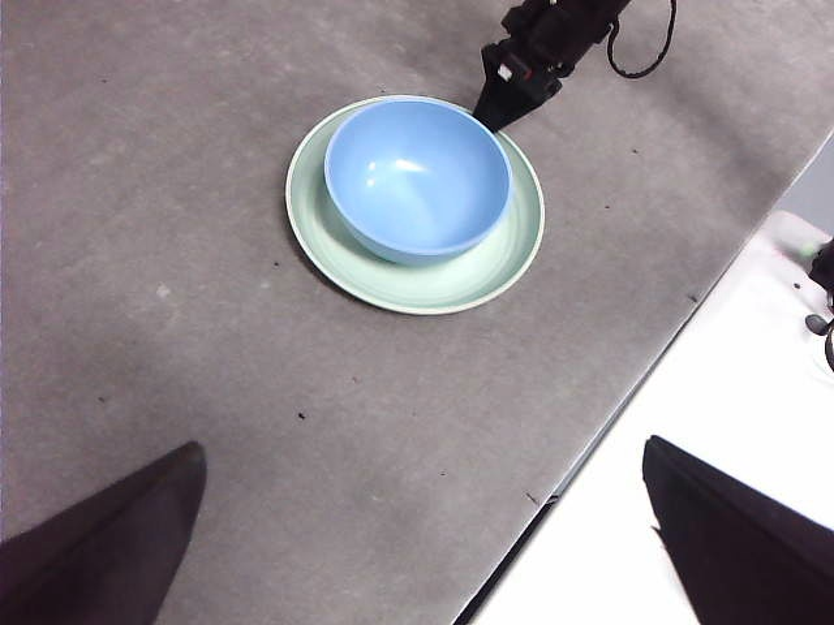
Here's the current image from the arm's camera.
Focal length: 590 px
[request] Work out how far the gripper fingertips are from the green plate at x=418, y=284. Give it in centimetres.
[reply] Approximately 32.3 cm.
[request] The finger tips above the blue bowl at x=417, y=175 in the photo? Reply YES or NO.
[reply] NO.
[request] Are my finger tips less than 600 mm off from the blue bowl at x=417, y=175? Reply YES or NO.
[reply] YES.
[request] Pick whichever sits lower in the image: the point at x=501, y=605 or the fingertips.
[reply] The point at x=501, y=605.
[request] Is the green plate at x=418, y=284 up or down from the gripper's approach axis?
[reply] Down.
